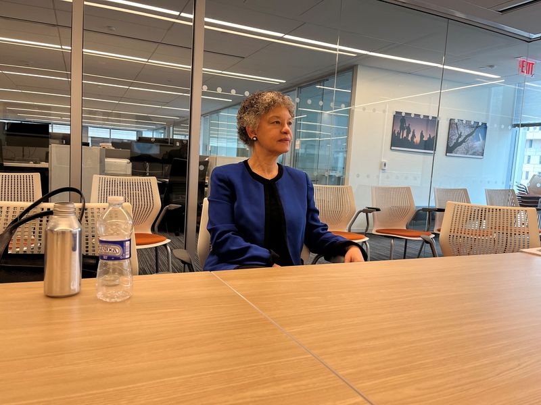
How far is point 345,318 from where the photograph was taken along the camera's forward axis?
89 cm

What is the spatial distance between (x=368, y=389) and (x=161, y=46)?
14.3ft

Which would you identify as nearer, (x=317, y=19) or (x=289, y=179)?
(x=289, y=179)

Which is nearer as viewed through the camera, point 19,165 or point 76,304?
point 76,304

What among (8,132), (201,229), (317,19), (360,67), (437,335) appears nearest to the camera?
(437,335)

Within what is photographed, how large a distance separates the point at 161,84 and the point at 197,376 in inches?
167

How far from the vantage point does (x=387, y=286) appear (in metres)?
1.17

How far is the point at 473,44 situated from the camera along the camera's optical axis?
18.8 feet

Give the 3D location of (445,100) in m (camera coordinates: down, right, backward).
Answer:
(-1.63, 2.78, -6.09)

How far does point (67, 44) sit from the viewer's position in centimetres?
385

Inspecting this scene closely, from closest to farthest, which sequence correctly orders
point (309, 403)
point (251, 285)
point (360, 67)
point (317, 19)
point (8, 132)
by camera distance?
point (309, 403)
point (251, 285)
point (8, 132)
point (317, 19)
point (360, 67)

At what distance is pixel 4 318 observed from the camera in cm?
78

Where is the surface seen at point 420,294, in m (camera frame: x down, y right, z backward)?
(0.27, 0.43, -1.10)

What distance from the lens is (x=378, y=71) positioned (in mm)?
5832

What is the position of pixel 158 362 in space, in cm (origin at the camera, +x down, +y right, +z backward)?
(27, -19, -64)

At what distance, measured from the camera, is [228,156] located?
15.3ft

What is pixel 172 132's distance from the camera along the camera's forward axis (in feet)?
13.9

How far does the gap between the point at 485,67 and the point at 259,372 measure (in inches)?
278

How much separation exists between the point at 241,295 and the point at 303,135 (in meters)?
4.65

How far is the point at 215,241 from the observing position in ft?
5.28

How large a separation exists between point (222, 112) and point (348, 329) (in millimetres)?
3929

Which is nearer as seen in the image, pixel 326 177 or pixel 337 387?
pixel 337 387

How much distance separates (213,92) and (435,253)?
2.94m
